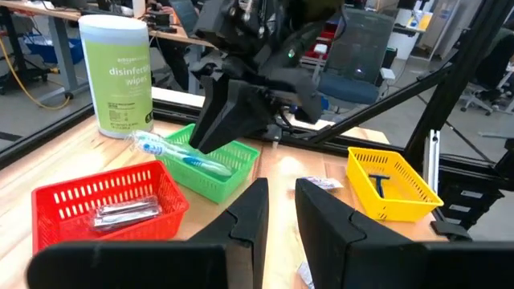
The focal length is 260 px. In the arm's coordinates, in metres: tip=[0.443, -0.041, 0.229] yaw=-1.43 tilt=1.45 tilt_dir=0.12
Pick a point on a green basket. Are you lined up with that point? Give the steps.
Green basket: pixel (214, 187)
Going straight down, the gripper lands: below the picture
Gap right in the picture ~ -0.046 m
Gap up in the picture ~ 0.230 m
Picture right, in the arm's axes = (cos(yaw), sin(yaw)) = (cos(-1.43), sin(-1.43)) = (0.140, -0.990)
Picture up, in the arm's axes = (-sin(yaw), cos(yaw)) = (0.990, 0.140)
Move = gap right * picture right + gap up * picture up = -0.046 * (0.140, -0.990) + 0.230 * (0.990, 0.140) = (0.221, 0.078) m
Target = tip + move = (0.443, -0.041) + (0.221, 0.078) = (0.664, 0.037) m
Length of the move = sqrt(0.221**2 + 0.078**2) = 0.234 m
Lined up (within 0.02 m)? 0.234 >= 0.02, so no
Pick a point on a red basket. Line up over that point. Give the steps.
Red basket: pixel (105, 200)
Going straight down, the gripper lands: below the picture
Gap right in the picture ~ -0.192 m
Gap up in the picture ~ 0.197 m
Picture right, in the arm's axes = (cos(yaw), sin(yaw)) = (cos(-1.43), sin(-1.43)) = (0.140, -0.990)
Picture up, in the arm's axes = (-sin(yaw), cos(yaw)) = (0.990, 0.140)
Move = gap right * picture right + gap up * picture up = -0.192 * (0.140, -0.990) + 0.197 * (0.990, 0.140) = (0.168, 0.218) m
Target = tip + move = (0.443, -0.041) + (0.168, 0.218) = (0.611, 0.177) m
Length of the move = sqrt(0.168**2 + 0.218**2) = 0.275 m
Lined up already (within 0.02 m)? 0.275 >= 0.02, so no
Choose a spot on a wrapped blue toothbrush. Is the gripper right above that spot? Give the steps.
Wrapped blue toothbrush: pixel (181, 156)
Going straight down, the gripper lands: below the picture
Gap right in the picture ~ -0.108 m
Gap up in the picture ~ 0.270 m
Picture right, in the arm's axes = (cos(yaw), sin(yaw)) = (cos(-1.43), sin(-1.43)) = (0.140, -0.990)
Picture up, in the arm's axes = (-sin(yaw), cos(yaw)) = (0.990, 0.140)
Move = gap right * picture right + gap up * picture up = -0.108 * (0.140, -0.990) + 0.270 * (0.990, 0.140) = (0.252, 0.145) m
Target = tip + move = (0.443, -0.041) + (0.252, 0.145) = (0.695, 0.104) m
Length of the move = sqrt(0.252**2 + 0.145**2) = 0.291 m
Lined up (within 0.02 m)? 0.291 >= 0.02, so no
